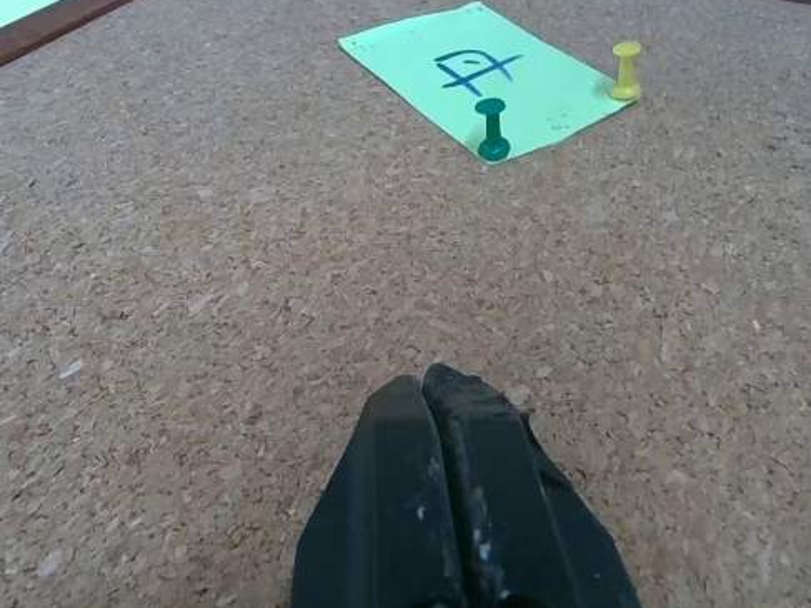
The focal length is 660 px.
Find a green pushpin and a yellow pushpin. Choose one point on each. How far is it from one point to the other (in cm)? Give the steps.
Green pushpin: pixel (492, 129), depth ≈ 15.3 cm
Yellow pushpin: pixel (625, 70), depth ≈ 16.6 cm
Difference in the image plane ≈ 4.2 cm
Depth difference = 16.6 - 15.3 = 1.3 cm
Distance = √(difference in the image plane² + depth difference²) = √(4.2² + 1.3²) = 4.4 cm
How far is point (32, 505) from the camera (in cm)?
9.8
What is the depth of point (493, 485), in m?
0.068
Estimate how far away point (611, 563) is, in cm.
6.6
